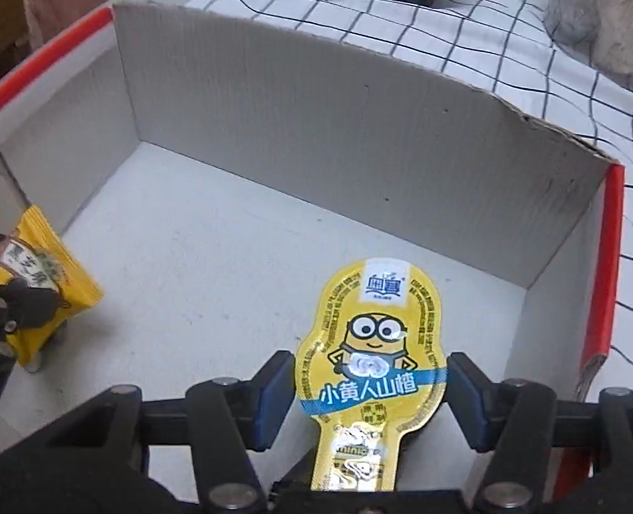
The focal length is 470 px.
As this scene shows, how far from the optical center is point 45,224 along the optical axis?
18.6 cm

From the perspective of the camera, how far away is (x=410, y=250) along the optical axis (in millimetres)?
255

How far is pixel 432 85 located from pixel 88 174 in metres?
0.208

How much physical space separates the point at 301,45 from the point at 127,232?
14.6cm

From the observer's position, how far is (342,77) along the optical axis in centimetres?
19.9

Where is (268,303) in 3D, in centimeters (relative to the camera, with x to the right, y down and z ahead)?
(-2.5, 2.4, 23.8)

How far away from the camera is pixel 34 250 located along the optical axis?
0.583 ft

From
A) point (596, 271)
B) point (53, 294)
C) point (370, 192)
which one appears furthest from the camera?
point (370, 192)

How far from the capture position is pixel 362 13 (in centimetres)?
40.3

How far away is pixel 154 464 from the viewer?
190 millimetres

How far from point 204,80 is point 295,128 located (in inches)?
2.31

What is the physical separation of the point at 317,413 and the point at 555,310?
11.0 centimetres

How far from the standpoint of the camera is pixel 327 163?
0.795 feet

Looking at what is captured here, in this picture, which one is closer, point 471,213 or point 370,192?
point 471,213

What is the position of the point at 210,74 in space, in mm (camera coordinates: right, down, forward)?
(-58, -96, 230)

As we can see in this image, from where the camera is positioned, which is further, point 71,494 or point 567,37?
point 567,37

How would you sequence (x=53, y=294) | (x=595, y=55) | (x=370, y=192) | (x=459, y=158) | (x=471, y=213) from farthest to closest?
(x=595, y=55)
(x=370, y=192)
(x=471, y=213)
(x=459, y=158)
(x=53, y=294)

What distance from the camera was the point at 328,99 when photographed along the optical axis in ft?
0.694

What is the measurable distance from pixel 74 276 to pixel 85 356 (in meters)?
0.055

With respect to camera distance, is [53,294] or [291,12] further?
[291,12]

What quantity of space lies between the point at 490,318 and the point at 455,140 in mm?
98

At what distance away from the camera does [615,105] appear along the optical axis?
35.0 cm

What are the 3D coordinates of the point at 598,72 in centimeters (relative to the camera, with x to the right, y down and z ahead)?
(25.9, -17.5, 35.2)
